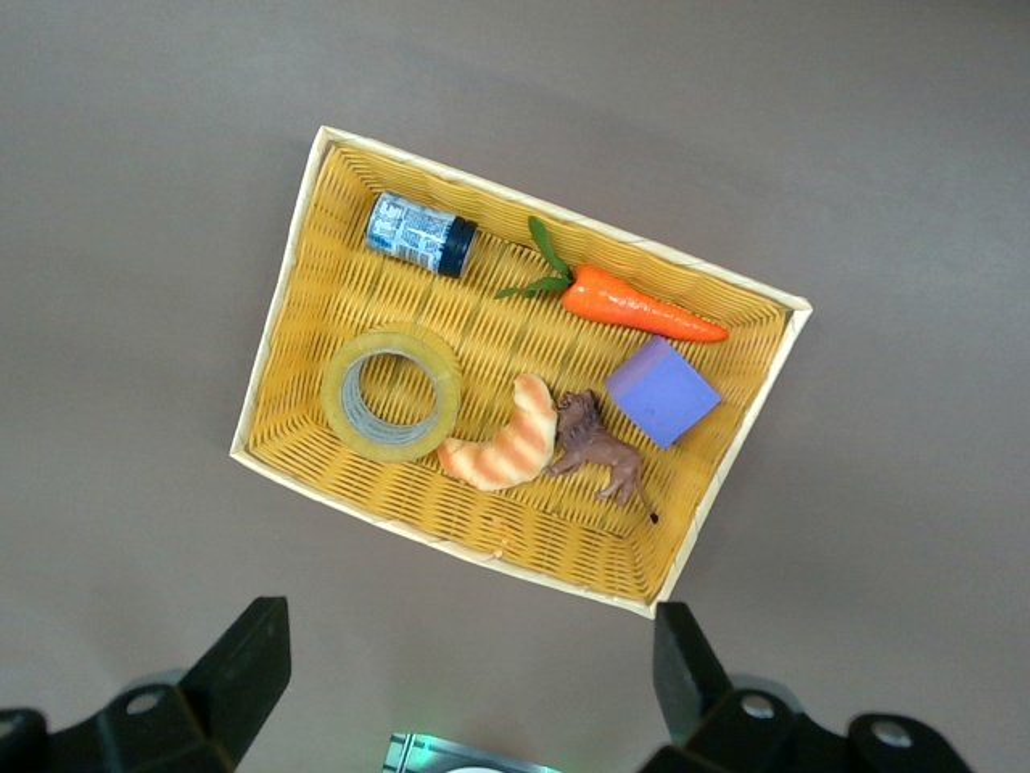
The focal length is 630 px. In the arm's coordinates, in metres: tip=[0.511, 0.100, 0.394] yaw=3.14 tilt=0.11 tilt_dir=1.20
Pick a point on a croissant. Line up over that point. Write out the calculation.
Croissant: at (509, 459)
Spot straight below the gripper: (520, 358)
Offset right in the image: about -0.009 m
Offset up in the image: about -0.081 m
Image right, in the arm's axes = (cos(yaw), sin(yaw)) = (cos(3.14), sin(3.14)) = (-1.000, 0.002)
Image up, in the arm's axes = (-sin(yaw), cos(yaw)) = (-0.002, -1.000)
Move = offset right * image right + offset up * image up = -0.009 * (-1.000, 0.002) + (-0.081) * (-0.002, -1.000) = (0.009, 0.081) m
Target = tip + move = (0.511, 0.100) + (0.009, 0.081) = (0.520, 0.181) m
Length of the move = sqrt(0.009^2 + 0.081^2) = 0.081 m
Lined up before moving (within 0.02 m)? 0.081 >= 0.02, so no
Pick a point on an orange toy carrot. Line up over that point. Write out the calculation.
Orange toy carrot: at (596, 297)
Spot straight below the gripper: (520, 358)
Offset right in the image: about 0.062 m
Offset up in the image: about 0.056 m
Image right, in the arm's axes = (cos(yaw), sin(yaw)) = (cos(3.14), sin(3.14)) = (-1.000, 0.002)
Image up, in the arm's axes = (-sin(yaw), cos(yaw)) = (-0.002, -1.000)
Move = offset right * image right + offset up * image up = 0.062 * (-1.000, 0.002) + 0.056 * (-0.002, -1.000) = (-0.062, -0.056) m
Target = tip + move = (0.511, 0.100) + (-0.062, -0.056) = (0.449, 0.044) m
Length of the move = sqrt((-0.062)^2 + (-0.056)^2) = 0.084 m
Lined up before moving (within 0.02 m)? 0.084 >= 0.02, so no
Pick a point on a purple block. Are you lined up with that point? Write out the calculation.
Purple block: at (655, 387)
Spot straight below the gripper: (520, 358)
Offset right in the image: about 0.107 m
Offset up in the image: about -0.012 m
Image right, in the arm's axes = (cos(yaw), sin(yaw)) = (cos(3.14), sin(3.14)) = (-1.000, 0.002)
Image up, in the arm's axes = (-sin(yaw), cos(yaw)) = (-0.002, -1.000)
Move = offset right * image right + offset up * image up = 0.107 * (-1.000, 0.002) + (-0.012) * (-0.002, -1.000) = (-0.107, 0.012) m
Target = tip + move = (0.511, 0.100) + (-0.107, 0.012) = (0.404, 0.112) m
Length of the move = sqrt((-0.107)^2 + 0.012^2) = 0.108 m
Lined up (within 0.02 m)? 0.108 >= 0.02, so no
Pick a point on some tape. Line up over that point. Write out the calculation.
Tape: at (374, 438)
Spot straight below the gripper: (520, 358)
Offset right in the image: about -0.120 m
Offset up in the image: about -0.059 m
Image right, in the arm's axes = (cos(yaw), sin(yaw)) = (cos(3.14), sin(3.14)) = (-1.000, 0.002)
Image up, in the arm's axes = (-sin(yaw), cos(yaw)) = (-0.002, -1.000)
Move = offset right * image right + offset up * image up = -0.120 * (-1.000, 0.002) + (-0.059) * (-0.002, -1.000) = (0.120, 0.059) m
Target = tip + move = (0.511, 0.100) + (0.120, 0.059) = (0.631, 0.159) m
Length of the move = sqrt(0.120^2 + 0.059^2) = 0.134 m
Lined up before moving (within 0.02 m)? 0.134 >= 0.02, so no
